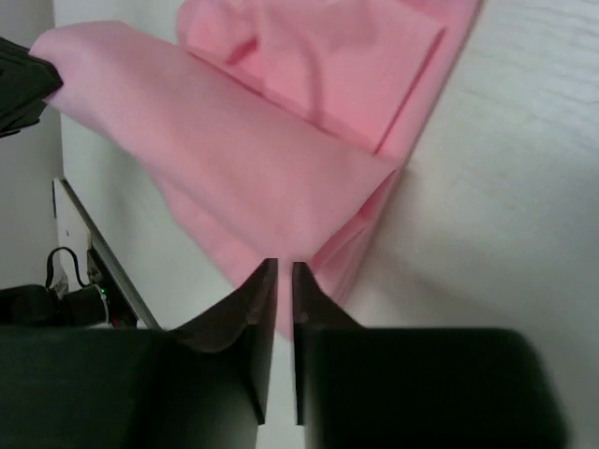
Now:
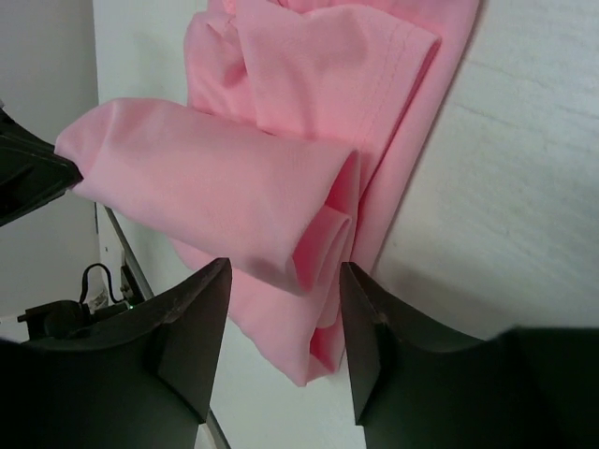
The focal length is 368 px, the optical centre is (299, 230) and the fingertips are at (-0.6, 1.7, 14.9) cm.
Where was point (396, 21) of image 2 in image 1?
[407, 11]
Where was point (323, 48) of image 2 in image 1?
[336, 30]
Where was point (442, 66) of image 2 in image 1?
[445, 52]
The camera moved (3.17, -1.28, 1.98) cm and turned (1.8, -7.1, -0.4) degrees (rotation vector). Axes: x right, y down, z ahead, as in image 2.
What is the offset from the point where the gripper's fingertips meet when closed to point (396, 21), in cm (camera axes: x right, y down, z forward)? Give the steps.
Match in image 1: (407, 11)
Lens distortion: small
Corrected for the turn = (407, 11) rotated by (-1.8, 7.1, 0.4) degrees = (458, 18)
Shift in x = 458 - 396 = 62 px
Pixels from centre = 458 - 299 = 159 px
Depth = (focal length * move right - pixels from centre * move ahead) / shift = (368 * 3.17 - 159 * 1.98) / 62 = (1166.56 - 314.82) / 62 = 851.74 / 62 = 13.7 cm
Right of the camera = (x - centre x) * depth / focal length = (396 - 299) * 13.7 / 368 = 3.6 cm
Down from the camera = (y - centre y) * depth / focal length = (21 - 230) * 13.7 / 368 = -7.8 cm
Offset = (right, down, depth) - fingertips = (3.6, -7.8, 13.7) - (-0.6, 1.7, 14.9) = (4.2, -9.5, -1.2) cm
Would the fingertips close on that exact spot? no
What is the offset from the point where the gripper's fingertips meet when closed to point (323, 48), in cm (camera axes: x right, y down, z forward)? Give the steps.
Match in image 1: (336, 30)
Lens distortion: small
Corrected for the turn = (336, 30) rotated by (-1.8, 7.1, 0.4) degrees = (383, 41)
Shift in x = 383 - 323 = 60 px
Pixels from centre = 383 - 299 = 84 px
Depth = (focal length * move right - pixels from centre * move ahead) / shift = (368 * 3.17 - 84 * 1.98) / 60 = (1166.56 - 166.32) / 60 = 1000.24 / 60 = 16.7 cm
Right of the camera = (x - centre x) * depth / focal length = (323 - 299) * 16.7 / 368 = 1.1 cm
Down from the camera = (y - centre y) * depth / focal length = (48 - 230) * 16.7 / 368 = -8.3 cm
Offset = (right, down, depth) - fingertips = (1.1, -8.3, 16.7) - (-0.6, 1.7, 14.9) = (1.7, -10.0, 1.8) cm
Would the fingertips close on that exact spot? no
